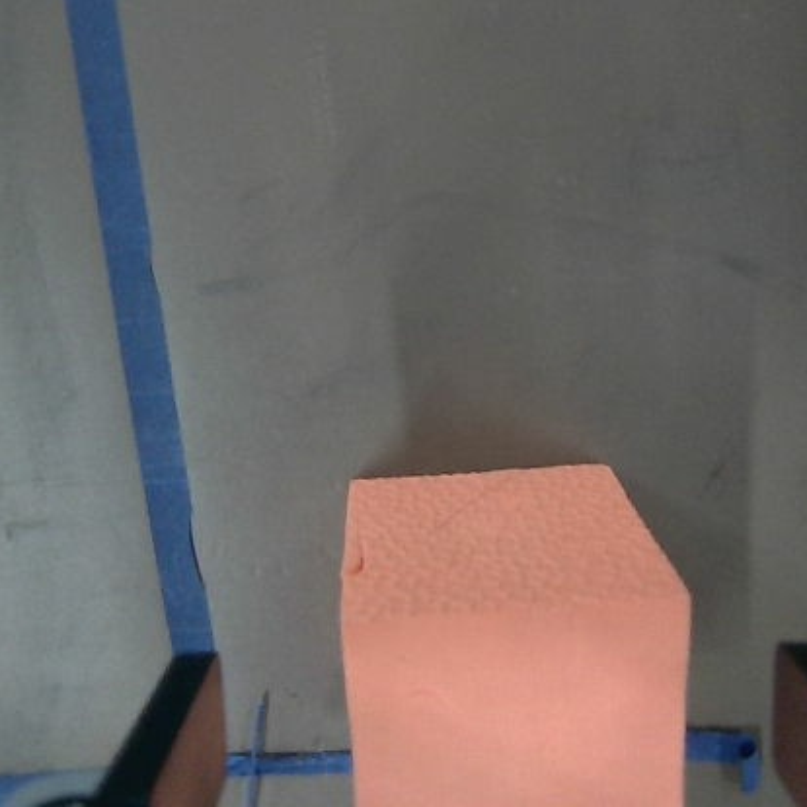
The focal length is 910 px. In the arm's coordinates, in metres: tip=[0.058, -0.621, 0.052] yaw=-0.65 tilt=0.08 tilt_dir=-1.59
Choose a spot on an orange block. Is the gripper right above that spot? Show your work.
Orange block: pixel (507, 642)
Going straight down, the gripper lands at: (492, 667)
Gap right in the picture ≈ 0.002 m
Gap up in the picture ≈ 0.009 m
Picture right, in the arm's axes = (cos(yaw), sin(yaw)) = (cos(-0.65), sin(-0.65)) = (0.796, -0.605)
Picture up, in the arm's axes = (-sin(yaw), cos(yaw)) = (0.605, 0.796)
Move = gap right * picture right + gap up * picture up = 0.002 * (0.796, -0.605) + 0.009 * (0.605, 0.796) = (0.007, 0.006) m
Goal = tip + move = (0.058, -0.621) + (0.007, 0.006) = (0.065, -0.615) m
Length of the move = sqrt(0.007^2 + 0.006^2) = 0.009 m
Lined up (within 0.02 m)? 0.009 < 0.02, so yes
